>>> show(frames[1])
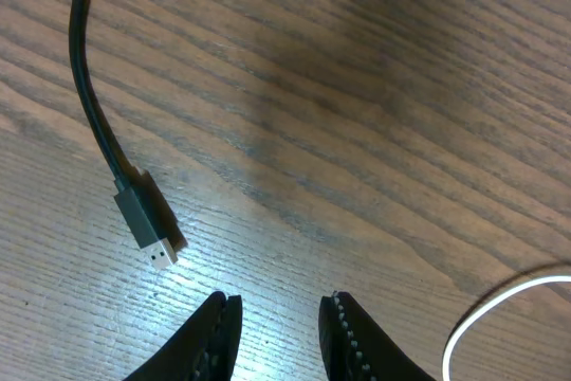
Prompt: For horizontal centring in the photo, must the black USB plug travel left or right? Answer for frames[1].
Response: Right

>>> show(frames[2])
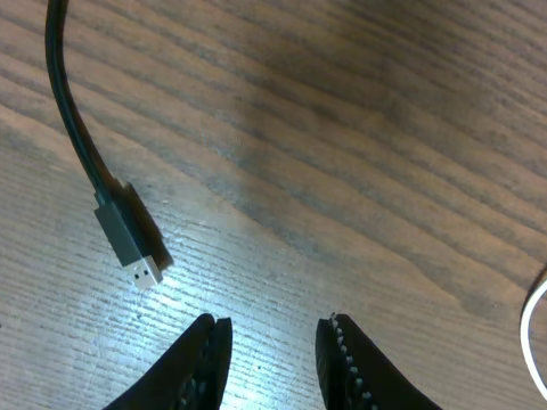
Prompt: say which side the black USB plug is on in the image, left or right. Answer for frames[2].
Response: Left

